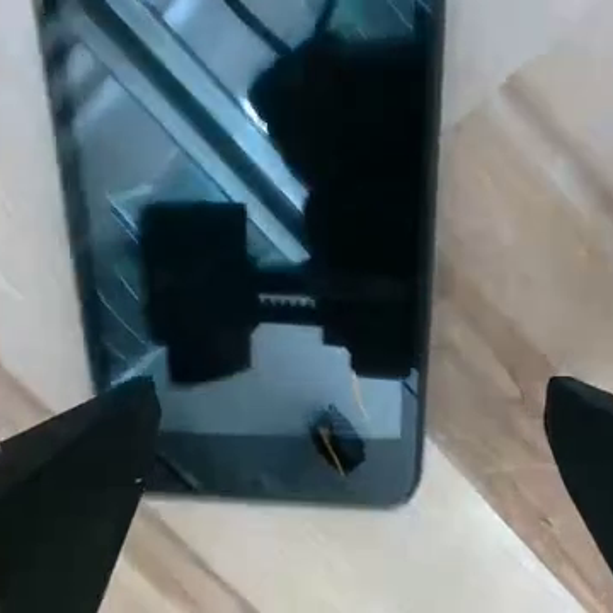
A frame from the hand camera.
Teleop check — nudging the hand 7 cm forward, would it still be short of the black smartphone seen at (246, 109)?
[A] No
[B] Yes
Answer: [A]
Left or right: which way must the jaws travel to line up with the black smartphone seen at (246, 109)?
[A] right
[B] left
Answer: [B]
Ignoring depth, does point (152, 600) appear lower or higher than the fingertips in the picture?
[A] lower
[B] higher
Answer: [A]
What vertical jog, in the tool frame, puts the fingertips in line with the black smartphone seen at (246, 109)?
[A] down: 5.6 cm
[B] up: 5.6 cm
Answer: [B]
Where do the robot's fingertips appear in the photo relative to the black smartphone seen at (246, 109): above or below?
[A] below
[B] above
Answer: [A]
